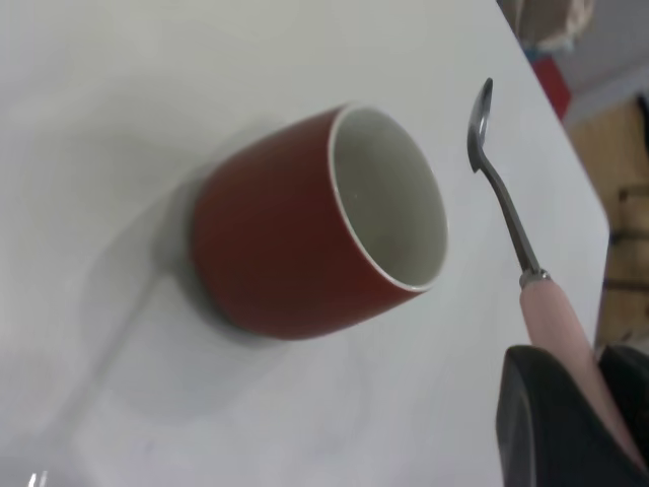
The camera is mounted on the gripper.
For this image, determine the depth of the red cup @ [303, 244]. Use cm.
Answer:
I'd say 23.3 centimeters.
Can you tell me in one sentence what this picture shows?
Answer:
A dark red cup with a pale inside stands on a white surface, while a gripper holds a small metal spoon by its pink handle.
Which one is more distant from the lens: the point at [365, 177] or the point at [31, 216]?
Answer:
That's the point at [365, 177].
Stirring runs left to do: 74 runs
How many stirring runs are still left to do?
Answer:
There are 74 runs left to do.
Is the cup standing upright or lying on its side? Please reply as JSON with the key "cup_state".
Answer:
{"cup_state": "upright"}
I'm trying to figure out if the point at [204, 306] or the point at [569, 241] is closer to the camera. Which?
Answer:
The point at [204, 306], I think.
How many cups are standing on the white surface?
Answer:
There is one cup on the white surface.
